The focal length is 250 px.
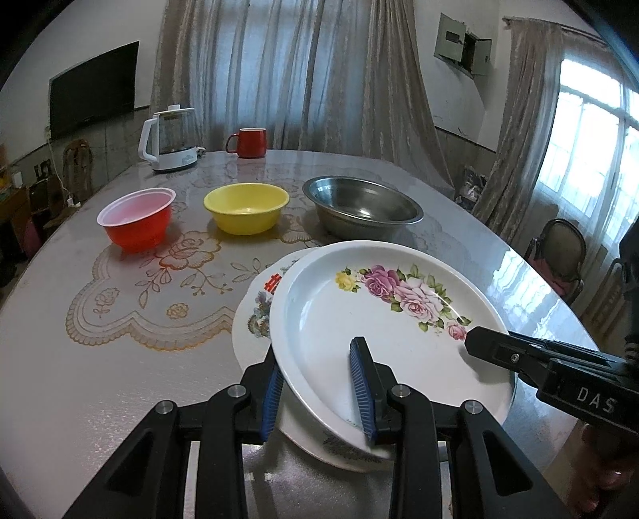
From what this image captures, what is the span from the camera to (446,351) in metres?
0.140

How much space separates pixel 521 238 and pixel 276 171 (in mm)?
2398

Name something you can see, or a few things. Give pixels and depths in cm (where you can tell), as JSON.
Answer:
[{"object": "steel bowl", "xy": [361, 205], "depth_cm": 39.3}, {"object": "table", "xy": [100, 359]}, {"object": "yellow bowl", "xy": [245, 208]}, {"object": "red bowl", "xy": [137, 220], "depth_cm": 21.5}, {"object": "rose plate", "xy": [359, 319], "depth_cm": 15.1}]

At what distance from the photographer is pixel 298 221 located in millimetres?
359

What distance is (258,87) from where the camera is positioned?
1317 mm

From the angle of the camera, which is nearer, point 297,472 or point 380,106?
point 297,472

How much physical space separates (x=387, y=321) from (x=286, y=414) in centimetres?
8.7

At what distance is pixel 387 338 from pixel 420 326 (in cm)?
2.8

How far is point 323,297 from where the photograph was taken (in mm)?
157

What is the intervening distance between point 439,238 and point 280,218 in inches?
10.79

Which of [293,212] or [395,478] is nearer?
[395,478]

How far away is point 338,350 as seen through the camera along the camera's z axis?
0.132m

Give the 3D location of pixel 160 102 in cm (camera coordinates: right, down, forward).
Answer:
(-114.4, -128.1, 115.4)

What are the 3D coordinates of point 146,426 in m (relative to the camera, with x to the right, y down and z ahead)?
(-0.054, 0.047, 0.053)

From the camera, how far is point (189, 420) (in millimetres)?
64

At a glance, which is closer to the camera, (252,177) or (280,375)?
(280,375)

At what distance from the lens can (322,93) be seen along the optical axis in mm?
1437

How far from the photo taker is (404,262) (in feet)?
0.590
